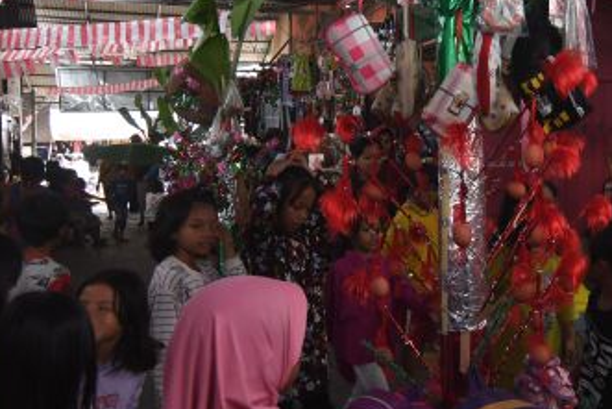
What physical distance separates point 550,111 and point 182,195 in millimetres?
1850

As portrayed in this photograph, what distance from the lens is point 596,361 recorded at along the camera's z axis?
9.95 ft

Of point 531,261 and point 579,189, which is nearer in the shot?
point 531,261

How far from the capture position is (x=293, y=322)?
67.6 inches

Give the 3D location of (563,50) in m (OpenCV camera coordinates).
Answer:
(0.76, -0.46, 2.26)

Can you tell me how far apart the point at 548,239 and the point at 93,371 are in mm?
1303

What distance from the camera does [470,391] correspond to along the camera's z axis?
2347mm

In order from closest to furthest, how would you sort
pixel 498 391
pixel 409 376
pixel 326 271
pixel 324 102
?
1. pixel 498 391
2. pixel 409 376
3. pixel 326 271
4. pixel 324 102

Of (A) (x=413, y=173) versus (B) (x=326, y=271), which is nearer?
(A) (x=413, y=173)

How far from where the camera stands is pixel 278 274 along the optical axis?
3995 millimetres

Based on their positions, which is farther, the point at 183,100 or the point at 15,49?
the point at 15,49

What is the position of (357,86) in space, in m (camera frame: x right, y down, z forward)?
(0.17, -0.38, 2.56)

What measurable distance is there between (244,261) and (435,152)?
203 centimetres

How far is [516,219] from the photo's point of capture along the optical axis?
2457mm

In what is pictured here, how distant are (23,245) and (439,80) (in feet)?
7.88

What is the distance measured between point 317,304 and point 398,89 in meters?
1.65

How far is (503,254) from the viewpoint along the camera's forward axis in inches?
99.7

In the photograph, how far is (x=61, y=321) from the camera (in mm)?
2036

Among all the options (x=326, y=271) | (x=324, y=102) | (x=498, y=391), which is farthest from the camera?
(x=324, y=102)

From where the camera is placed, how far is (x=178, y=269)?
3492 millimetres

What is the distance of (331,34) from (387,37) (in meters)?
1.42

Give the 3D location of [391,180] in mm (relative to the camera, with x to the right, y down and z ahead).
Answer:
(311, -87, 2868)

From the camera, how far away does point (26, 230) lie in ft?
12.8
